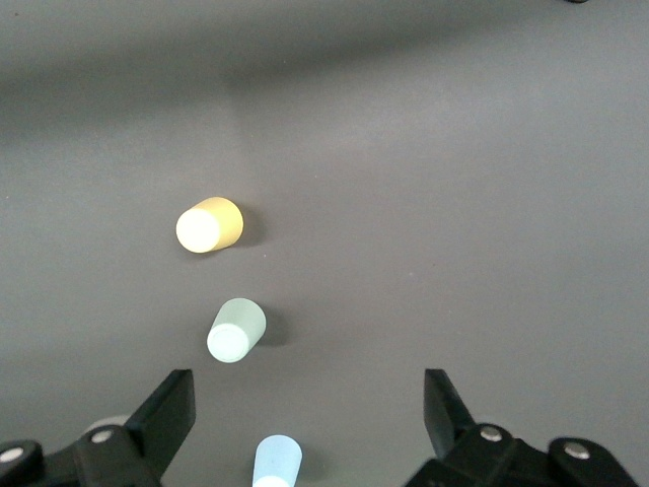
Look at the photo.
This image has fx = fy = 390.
(1) Estimate how far from the lens point (x=573, y=289) is. In centimeters, please. Answer in JSON.
Solution: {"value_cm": 60}
(2) From where this photo was taken, how far away is point (x=580, y=100) in centimeters? Answer in JSON.
Solution: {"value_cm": 55}
(3) For the log: distance between point (x=262, y=136) and point (x=106, y=40) in centimeters? Answer in JSON.
Solution: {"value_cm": 25}
